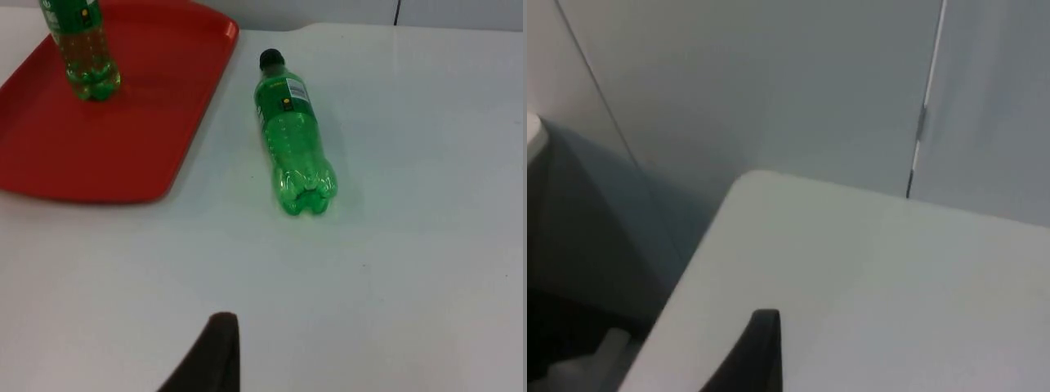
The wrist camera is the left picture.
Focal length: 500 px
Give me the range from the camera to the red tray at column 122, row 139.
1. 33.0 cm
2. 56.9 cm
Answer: 2
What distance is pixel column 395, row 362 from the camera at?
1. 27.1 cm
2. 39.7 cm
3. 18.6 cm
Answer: 2
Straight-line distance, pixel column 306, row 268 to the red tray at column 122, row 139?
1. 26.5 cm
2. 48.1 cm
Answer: 1
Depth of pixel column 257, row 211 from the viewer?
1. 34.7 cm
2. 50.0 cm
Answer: 2
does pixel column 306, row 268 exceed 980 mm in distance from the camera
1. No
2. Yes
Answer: 1
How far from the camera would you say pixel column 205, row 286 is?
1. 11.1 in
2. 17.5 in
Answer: 2
